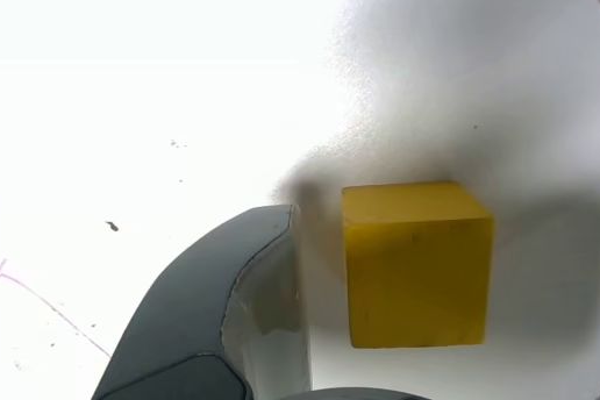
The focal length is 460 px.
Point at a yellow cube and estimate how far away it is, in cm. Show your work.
Location: (415, 263)
Edges: (345, 266), (490, 263)
Size in pixels = sqrt((490 - 345)**2 + (266 - 263)**2) = 145 px
Real size ~ 3.8 cm
Distance from the camera = focal length * real size / size in pixels = 460 * 3.8 / 145 = 12.1 cm
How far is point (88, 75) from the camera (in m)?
0.148
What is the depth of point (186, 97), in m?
0.149
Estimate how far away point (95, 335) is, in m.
0.189
